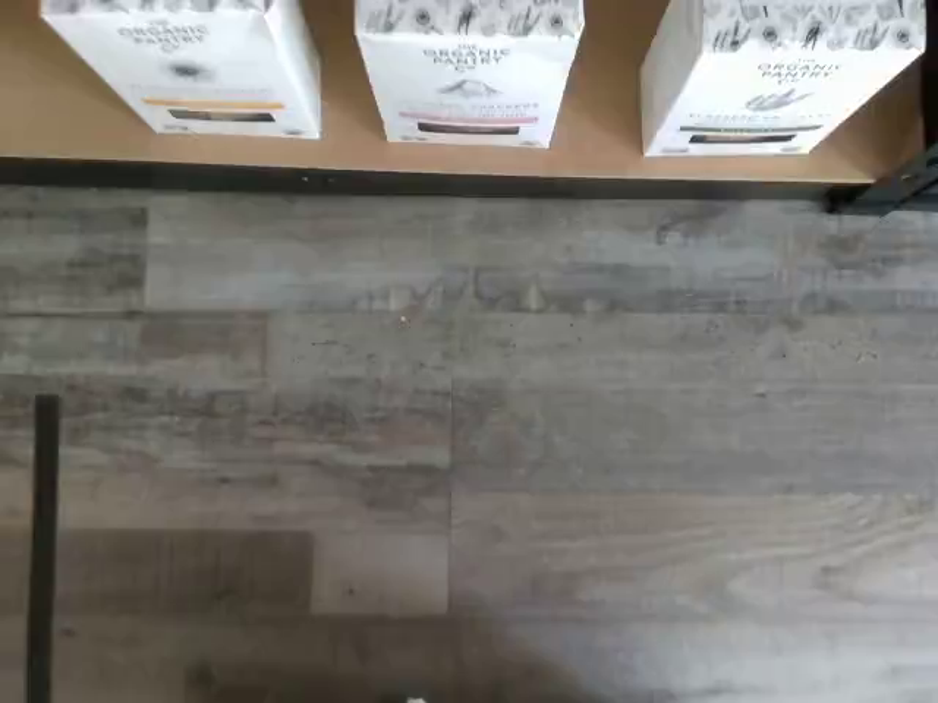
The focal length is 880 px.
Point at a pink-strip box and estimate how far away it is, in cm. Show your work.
Position in the image: (466, 66)
Edge pixels: (367, 73), (567, 73)
Span in the image = 567 - 367 = 200 px
Real span ≈ 11.9 cm
Depth = focal length * real span / span in the image = 880 * 11.9 / 200 = 52.4 cm
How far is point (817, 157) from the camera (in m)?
0.653
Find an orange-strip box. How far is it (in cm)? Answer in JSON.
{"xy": [183, 66], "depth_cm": 53.5}
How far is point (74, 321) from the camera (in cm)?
70.7
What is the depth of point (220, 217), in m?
0.716
